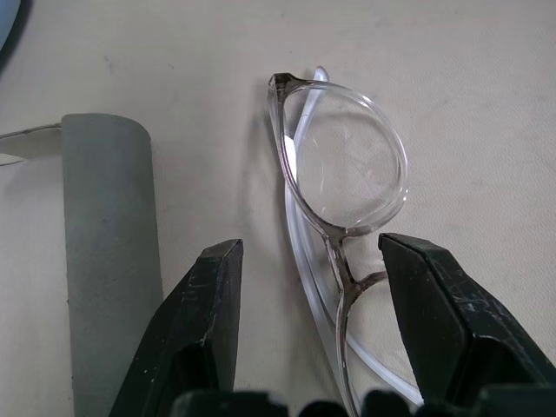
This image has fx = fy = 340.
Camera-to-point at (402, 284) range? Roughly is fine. around 9 cm
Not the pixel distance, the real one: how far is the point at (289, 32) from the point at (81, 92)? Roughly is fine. around 10 cm
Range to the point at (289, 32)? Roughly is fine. around 15 cm
